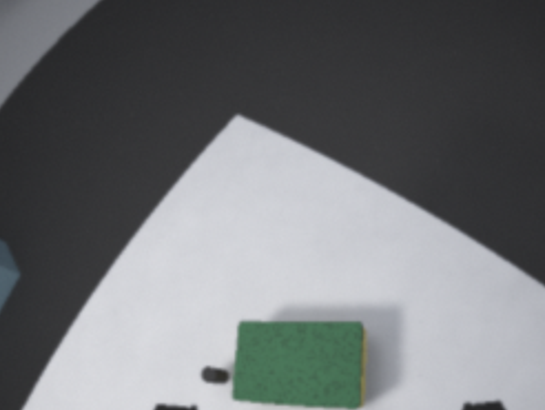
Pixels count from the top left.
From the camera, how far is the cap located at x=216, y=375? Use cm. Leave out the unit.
31.1
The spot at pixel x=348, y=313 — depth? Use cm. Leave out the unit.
32.8
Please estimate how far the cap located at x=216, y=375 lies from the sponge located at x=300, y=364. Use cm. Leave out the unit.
8.2
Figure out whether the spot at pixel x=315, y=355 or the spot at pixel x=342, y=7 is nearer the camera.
spot at pixel x=315, y=355
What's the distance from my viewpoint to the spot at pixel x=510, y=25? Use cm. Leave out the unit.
163.2
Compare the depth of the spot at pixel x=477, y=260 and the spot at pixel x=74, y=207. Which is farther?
spot at pixel x=74, y=207
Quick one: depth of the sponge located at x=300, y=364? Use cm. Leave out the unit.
28.4
